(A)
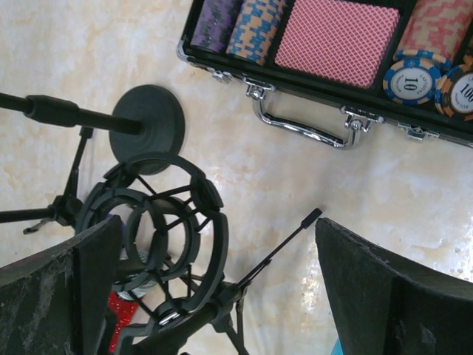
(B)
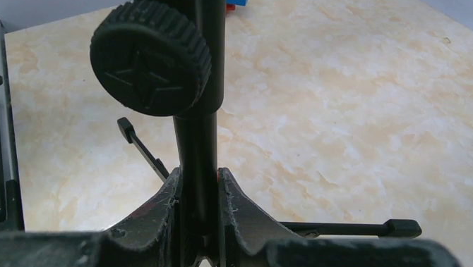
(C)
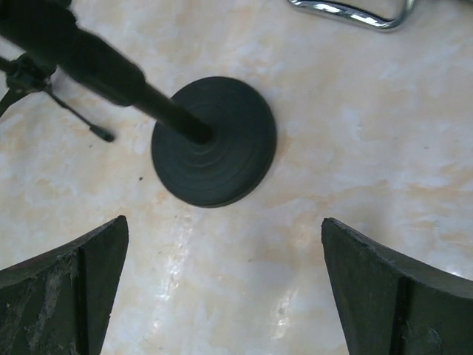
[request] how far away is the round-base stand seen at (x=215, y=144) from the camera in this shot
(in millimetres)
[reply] 250
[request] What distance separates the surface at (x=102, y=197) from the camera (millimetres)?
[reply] 305
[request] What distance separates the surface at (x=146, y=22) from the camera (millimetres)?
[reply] 326
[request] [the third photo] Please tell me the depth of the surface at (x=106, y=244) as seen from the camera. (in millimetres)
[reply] 121
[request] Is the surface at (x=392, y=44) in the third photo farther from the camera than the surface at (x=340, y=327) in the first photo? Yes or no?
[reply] yes
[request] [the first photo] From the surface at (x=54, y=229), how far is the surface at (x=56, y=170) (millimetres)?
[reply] 88
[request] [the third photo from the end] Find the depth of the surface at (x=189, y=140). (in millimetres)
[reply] 369
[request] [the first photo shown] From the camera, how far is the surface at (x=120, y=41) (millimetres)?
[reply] 418
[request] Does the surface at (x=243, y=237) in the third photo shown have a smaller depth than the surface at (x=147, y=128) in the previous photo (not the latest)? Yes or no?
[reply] yes
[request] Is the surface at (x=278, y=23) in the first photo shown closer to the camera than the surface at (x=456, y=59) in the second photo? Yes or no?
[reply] yes
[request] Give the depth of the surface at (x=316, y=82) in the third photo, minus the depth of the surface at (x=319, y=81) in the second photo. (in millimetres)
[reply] -191
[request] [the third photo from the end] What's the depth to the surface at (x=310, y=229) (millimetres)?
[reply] 308
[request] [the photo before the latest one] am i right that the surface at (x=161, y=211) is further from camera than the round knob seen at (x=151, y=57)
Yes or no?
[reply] yes
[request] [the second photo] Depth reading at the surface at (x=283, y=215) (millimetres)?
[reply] 315
